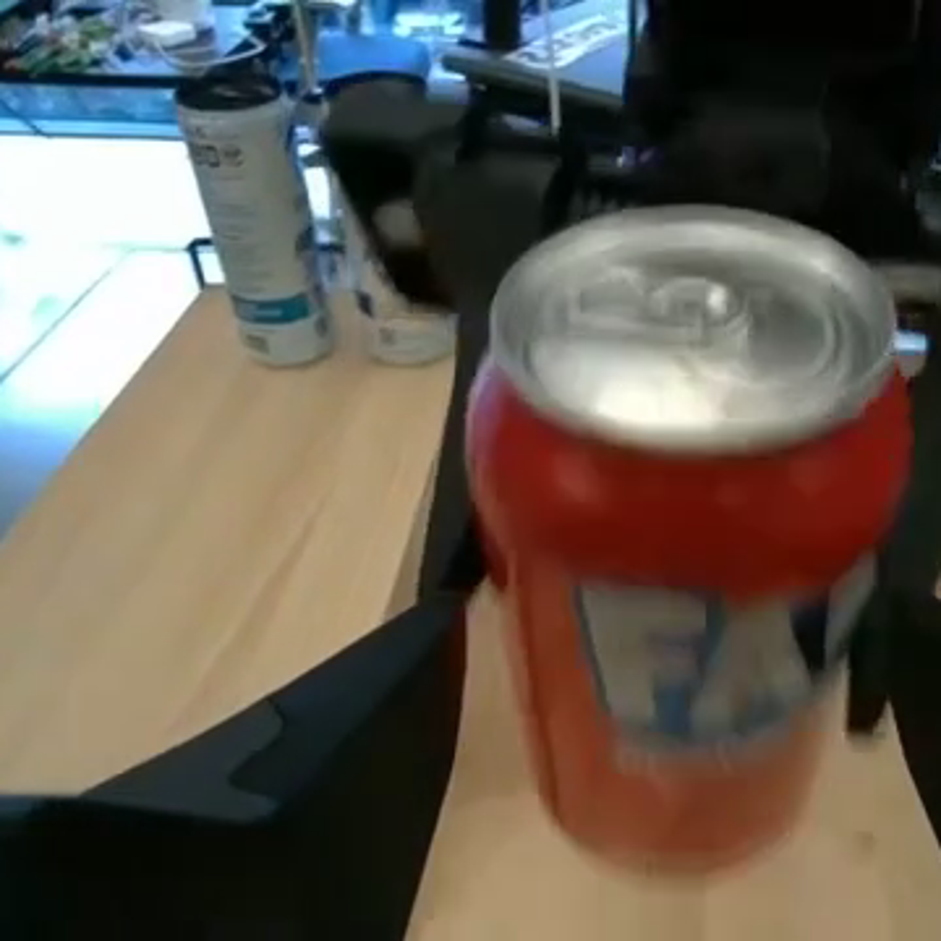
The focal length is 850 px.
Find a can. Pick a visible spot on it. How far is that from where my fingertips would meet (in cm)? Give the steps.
Where the fingertips would meet: at (666, 627), depth ≈ 11.0 cm
Can: at (699, 524), depth ≈ 10.2 cm
Ahead = object depth - fingertip depth = 10.2 - 11.0 = -0.8 cm
Right of the fingertips ≈ 0.3 cm
Down from the fingertips ≈ -1.4 cm
Straight-line distance = √(ahead² + right² + down²) = √((-0.8)² + 0.3² + (-1.4)²) = 1.6 cm
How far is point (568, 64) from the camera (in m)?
0.95
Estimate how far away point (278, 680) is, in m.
0.35
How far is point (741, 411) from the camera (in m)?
0.10
